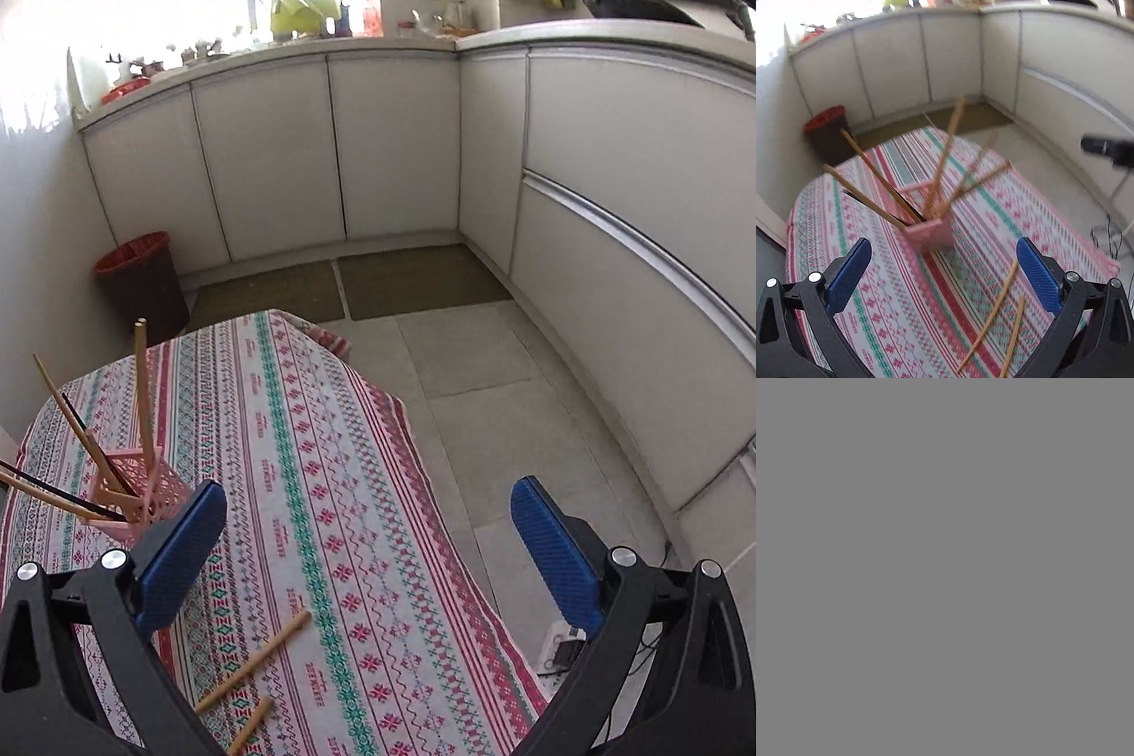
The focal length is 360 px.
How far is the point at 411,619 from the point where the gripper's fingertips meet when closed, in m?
0.20

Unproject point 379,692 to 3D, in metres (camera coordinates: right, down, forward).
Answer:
(0.003, 0.249, 0.203)

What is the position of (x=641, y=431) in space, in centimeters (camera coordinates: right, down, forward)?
(48.0, 9.3, 52.1)

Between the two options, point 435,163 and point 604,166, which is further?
point 435,163

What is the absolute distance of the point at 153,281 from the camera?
85.9 cm

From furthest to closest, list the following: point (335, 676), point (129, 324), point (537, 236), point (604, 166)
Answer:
point (129, 324) > point (537, 236) > point (604, 166) > point (335, 676)

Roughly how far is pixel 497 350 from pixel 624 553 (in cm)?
84.2

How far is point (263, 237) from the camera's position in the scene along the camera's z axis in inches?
43.34

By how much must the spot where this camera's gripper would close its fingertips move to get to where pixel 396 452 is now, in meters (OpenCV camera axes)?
(0.021, 0.040, 0.246)

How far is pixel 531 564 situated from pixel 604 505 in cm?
19.4

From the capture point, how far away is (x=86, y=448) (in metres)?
0.24

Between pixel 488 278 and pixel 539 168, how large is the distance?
48.4 centimetres

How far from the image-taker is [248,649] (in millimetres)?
227

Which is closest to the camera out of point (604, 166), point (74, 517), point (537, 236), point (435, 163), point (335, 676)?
point (335, 676)

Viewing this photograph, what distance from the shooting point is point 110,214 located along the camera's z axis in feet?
2.83

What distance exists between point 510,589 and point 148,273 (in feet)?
3.68

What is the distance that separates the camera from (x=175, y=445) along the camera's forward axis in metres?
0.39

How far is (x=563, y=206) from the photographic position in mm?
616

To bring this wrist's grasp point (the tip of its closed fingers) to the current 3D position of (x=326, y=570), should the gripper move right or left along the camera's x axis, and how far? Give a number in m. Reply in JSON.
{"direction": "left", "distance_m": 0.043}

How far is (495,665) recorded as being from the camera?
0.21 m

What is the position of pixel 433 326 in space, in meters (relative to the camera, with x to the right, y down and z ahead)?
(0.146, -0.137, 0.943)

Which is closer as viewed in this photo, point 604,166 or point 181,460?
point 181,460

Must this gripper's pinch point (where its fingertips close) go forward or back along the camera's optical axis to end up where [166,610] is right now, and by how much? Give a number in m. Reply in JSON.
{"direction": "back", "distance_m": 0.068}

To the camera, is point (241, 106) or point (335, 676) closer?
point (335, 676)

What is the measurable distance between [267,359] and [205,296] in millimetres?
828

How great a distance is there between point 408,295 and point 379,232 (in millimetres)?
306

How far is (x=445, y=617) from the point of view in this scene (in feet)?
0.81
